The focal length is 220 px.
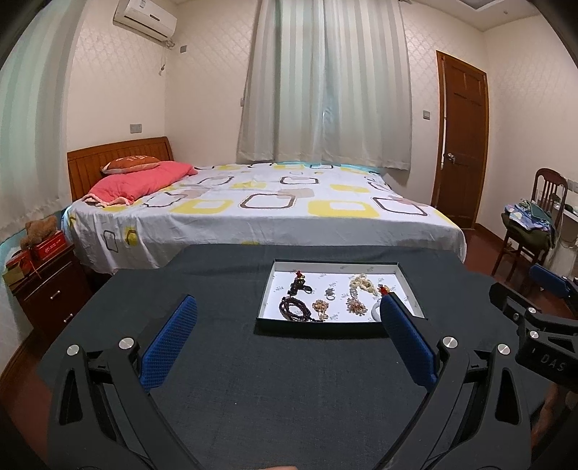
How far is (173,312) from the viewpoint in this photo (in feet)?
0.29

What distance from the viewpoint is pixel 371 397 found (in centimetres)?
24.7

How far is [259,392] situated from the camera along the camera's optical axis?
0.870 feet

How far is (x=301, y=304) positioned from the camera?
0.45m

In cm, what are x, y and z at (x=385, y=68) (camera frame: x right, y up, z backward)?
(90.0, 154.7, -152.0)

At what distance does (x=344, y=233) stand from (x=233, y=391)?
57.6 cm

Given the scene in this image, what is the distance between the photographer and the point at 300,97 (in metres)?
1.72

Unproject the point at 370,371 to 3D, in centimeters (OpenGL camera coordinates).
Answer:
(13.1, -22.1, -29.2)

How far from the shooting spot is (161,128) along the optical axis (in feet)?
6.21

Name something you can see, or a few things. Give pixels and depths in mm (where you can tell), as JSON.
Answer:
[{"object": "nightstand", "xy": [47, 285]}, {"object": "dark table", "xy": [271, 380], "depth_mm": 286}, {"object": "pale bead necklace", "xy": [359, 282]}, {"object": "dark bead bracelet", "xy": [294, 309]}, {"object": "small ring", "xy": [329, 293]}, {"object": "white floor", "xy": [281, 269], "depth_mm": 557}]

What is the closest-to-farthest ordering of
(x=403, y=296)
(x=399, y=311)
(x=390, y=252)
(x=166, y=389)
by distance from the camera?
1. (x=399, y=311)
2. (x=166, y=389)
3. (x=403, y=296)
4. (x=390, y=252)

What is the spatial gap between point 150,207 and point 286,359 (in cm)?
91.2

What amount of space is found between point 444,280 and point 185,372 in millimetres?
647

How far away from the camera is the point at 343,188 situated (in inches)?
45.48

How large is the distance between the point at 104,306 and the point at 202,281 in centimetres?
27.5

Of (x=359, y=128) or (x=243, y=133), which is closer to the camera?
(x=359, y=128)

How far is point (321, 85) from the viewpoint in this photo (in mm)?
1633

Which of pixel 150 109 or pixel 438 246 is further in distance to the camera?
pixel 150 109
